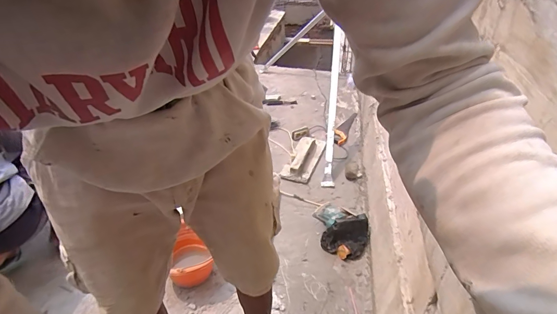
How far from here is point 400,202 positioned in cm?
115.4

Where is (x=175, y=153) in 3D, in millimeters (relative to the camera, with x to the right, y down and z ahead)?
(-144, -5, 482)

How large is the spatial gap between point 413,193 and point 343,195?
152.9 cm

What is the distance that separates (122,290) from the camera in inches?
26.80

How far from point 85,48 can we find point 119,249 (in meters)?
0.504

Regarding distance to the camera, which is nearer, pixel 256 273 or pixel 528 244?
pixel 528 244

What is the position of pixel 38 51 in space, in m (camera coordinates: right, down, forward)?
(-0.144, -0.063, 0.207)

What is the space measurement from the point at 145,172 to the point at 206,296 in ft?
3.172

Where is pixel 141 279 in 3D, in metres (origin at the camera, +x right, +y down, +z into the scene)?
(-0.276, 0.247, 0.694)

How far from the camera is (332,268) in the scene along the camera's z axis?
1390 millimetres

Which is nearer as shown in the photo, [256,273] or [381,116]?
[381,116]

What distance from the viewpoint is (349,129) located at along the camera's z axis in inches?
89.70

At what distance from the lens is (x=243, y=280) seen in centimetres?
80.2

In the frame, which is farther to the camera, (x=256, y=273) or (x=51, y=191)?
(x=256, y=273)

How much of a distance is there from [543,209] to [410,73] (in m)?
0.118

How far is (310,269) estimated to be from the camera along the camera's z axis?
1390 mm

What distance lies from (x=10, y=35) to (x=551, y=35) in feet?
1.624

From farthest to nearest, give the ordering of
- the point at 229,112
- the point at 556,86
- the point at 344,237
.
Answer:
the point at 344,237, the point at 229,112, the point at 556,86

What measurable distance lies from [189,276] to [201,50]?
4.012ft

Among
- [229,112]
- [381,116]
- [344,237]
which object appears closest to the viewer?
[381,116]

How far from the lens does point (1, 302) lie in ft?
0.866

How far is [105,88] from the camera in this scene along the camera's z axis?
0.825ft

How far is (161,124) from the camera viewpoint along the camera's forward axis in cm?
45.2
